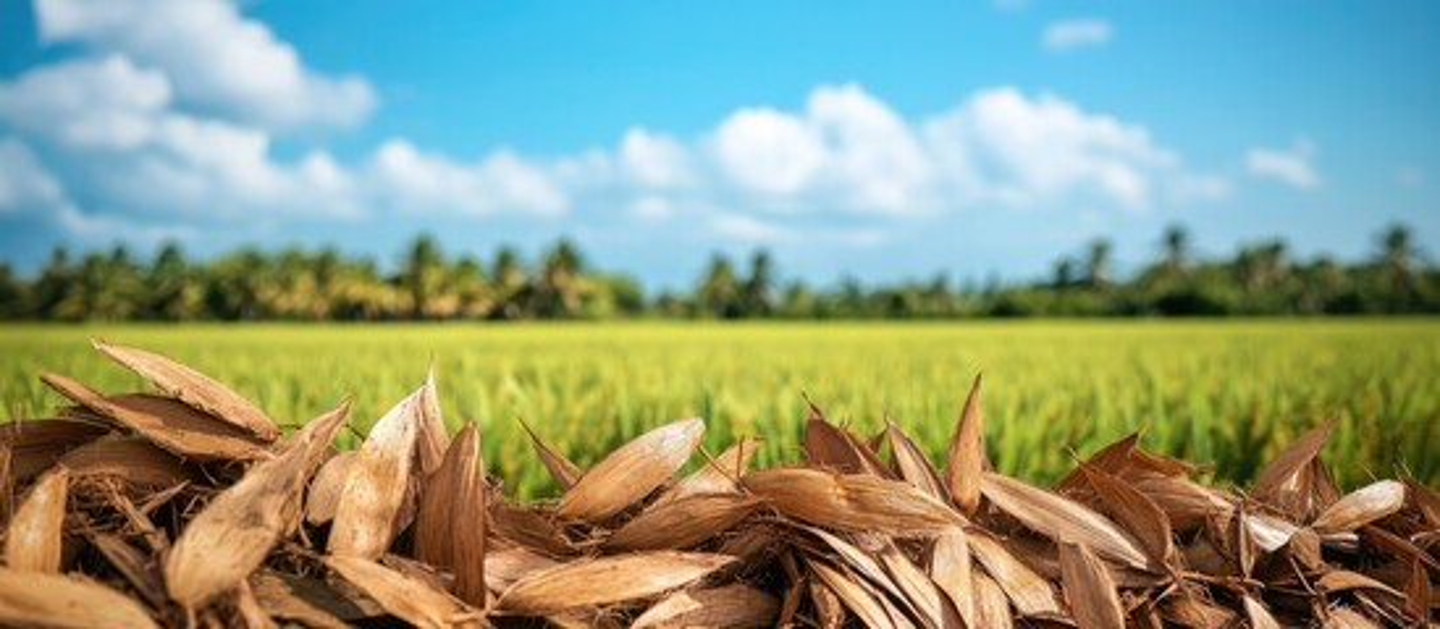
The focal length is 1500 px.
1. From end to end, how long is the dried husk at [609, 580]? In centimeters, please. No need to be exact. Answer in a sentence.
I'd guess 14 cm.
